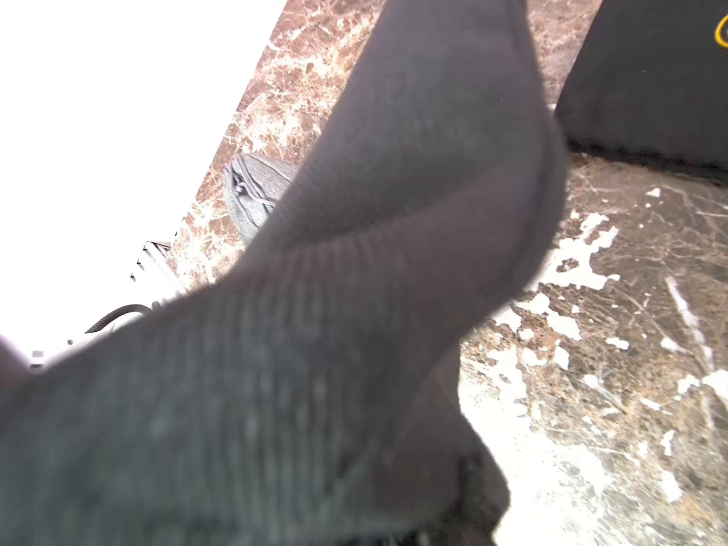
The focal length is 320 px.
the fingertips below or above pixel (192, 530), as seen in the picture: above
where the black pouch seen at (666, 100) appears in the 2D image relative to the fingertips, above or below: above
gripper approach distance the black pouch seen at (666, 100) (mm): 194
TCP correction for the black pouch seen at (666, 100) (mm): right: 250, up: 84
